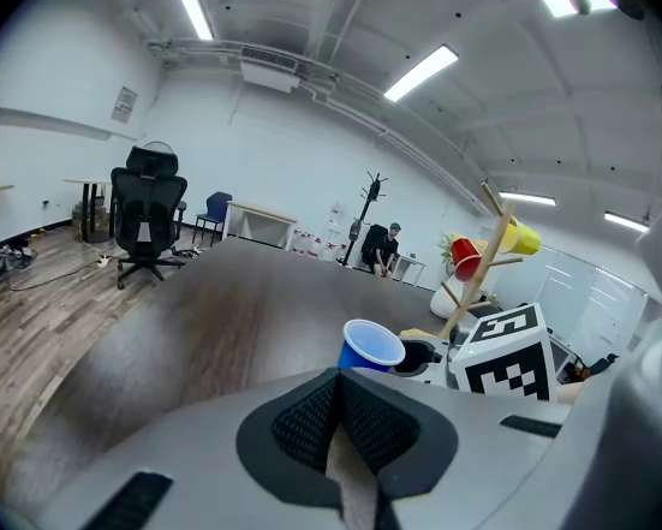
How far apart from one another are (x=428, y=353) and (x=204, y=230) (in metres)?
3.668

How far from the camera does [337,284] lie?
553 mm

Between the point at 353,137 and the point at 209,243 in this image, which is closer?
the point at 209,243

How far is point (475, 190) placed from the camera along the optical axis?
12.290 ft

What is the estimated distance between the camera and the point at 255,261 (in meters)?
0.501

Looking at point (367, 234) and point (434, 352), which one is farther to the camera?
point (367, 234)

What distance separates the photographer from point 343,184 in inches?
129.10

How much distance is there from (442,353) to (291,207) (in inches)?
132.34

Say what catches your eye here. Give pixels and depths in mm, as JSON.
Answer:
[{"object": "blue cup", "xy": [370, 345], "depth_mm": 208}]

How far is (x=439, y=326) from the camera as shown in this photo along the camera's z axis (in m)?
0.490

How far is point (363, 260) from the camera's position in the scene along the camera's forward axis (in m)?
3.557

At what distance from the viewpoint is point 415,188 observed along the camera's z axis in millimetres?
3627

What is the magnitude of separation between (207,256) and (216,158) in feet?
10.800

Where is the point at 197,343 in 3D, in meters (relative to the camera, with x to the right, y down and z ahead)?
(-0.163, 0.092, 0.180)

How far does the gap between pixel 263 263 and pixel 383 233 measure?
3241 mm

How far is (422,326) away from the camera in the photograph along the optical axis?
1.473ft

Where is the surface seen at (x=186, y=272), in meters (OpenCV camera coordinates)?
(-0.292, 0.010, 0.314)

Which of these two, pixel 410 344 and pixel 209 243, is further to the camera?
pixel 209 243
